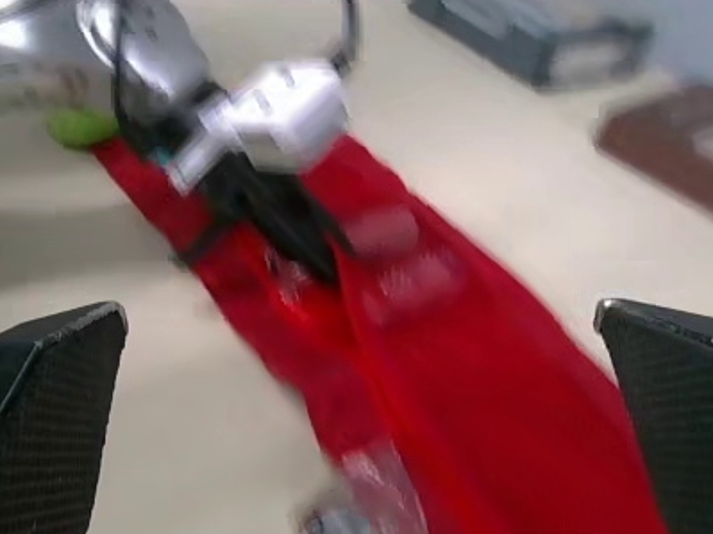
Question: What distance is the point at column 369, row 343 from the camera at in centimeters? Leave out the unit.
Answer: 37.9

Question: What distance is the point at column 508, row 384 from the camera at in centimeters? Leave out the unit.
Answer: 37.6

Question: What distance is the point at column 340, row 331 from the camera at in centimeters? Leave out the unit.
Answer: 38.8

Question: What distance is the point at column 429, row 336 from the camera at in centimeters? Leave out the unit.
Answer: 39.4

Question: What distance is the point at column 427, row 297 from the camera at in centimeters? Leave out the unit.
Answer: 41.8

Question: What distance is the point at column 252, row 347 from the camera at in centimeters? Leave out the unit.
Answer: 37.8

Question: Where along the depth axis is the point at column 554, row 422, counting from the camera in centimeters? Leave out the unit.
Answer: 36.2

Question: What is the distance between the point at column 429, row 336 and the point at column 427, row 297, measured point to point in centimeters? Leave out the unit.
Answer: 3.2

